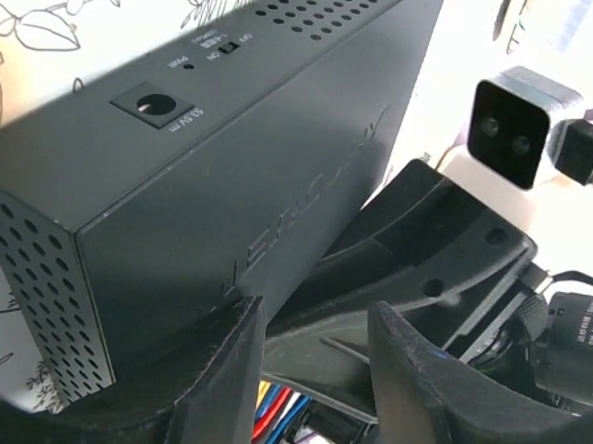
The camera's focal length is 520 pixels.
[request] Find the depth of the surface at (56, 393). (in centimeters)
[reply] 13.0
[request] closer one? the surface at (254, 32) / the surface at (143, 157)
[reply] surface at (143, 157)
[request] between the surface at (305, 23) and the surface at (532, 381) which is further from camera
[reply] surface at (532, 381)
